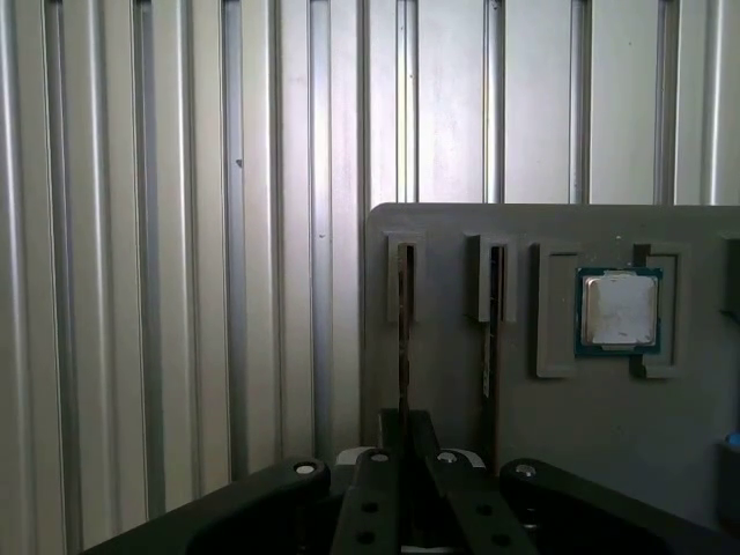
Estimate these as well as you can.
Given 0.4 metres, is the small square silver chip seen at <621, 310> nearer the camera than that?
yes
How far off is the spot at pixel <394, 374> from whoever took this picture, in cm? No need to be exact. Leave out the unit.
20
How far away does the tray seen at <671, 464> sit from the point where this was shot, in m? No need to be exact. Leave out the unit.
0.21
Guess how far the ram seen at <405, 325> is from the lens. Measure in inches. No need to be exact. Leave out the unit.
7
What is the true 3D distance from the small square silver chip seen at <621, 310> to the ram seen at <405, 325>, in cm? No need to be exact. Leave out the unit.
9
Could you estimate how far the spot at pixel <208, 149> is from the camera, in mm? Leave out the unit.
206
